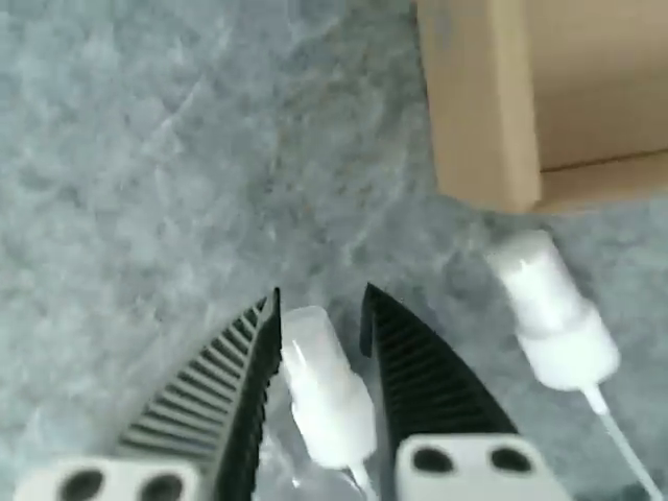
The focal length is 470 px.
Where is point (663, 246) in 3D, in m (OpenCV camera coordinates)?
(0.092, -0.002, 0.131)

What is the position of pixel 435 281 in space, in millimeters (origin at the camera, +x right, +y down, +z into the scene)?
(30, 8, 136)

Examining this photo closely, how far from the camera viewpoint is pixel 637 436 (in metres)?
0.144

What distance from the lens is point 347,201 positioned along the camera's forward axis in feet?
0.434

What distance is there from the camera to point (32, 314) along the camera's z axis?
0.457 feet

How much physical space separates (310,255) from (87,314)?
0.068m

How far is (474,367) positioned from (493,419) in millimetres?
59

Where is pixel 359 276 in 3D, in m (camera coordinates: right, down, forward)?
(0.008, 0.006, 0.136)

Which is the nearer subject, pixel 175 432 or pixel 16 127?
pixel 175 432

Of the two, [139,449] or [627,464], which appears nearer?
[139,449]

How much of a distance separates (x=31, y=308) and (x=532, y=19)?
16.4 centimetres

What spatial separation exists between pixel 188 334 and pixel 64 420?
49 mm

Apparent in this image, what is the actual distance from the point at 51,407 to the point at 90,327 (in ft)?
0.098

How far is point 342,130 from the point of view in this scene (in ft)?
0.423

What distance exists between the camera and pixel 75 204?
0.133 m

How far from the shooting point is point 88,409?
0.476ft

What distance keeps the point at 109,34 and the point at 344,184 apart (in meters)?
0.074

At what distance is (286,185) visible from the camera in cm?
13.2

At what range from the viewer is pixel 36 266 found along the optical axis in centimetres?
13.7

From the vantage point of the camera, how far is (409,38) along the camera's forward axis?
124 mm
